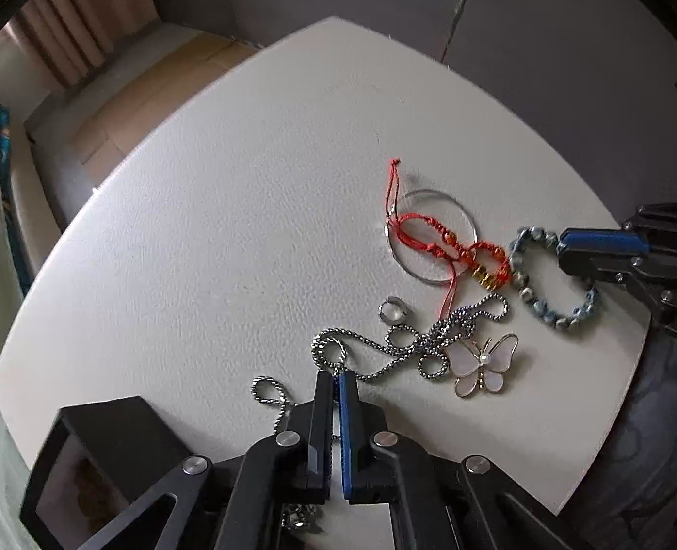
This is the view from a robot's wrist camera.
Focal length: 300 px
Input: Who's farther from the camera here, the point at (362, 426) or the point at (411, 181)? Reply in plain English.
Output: Farther: the point at (411, 181)
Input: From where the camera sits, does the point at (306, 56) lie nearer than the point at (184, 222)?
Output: no
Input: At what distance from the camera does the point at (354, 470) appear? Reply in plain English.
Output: I'd say 6.6 cm.
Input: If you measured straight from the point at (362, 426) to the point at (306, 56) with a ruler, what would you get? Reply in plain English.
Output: About 22.8 cm, straight-line.
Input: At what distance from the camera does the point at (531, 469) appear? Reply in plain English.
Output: The point at (531, 469) sits about 11.3 cm away.
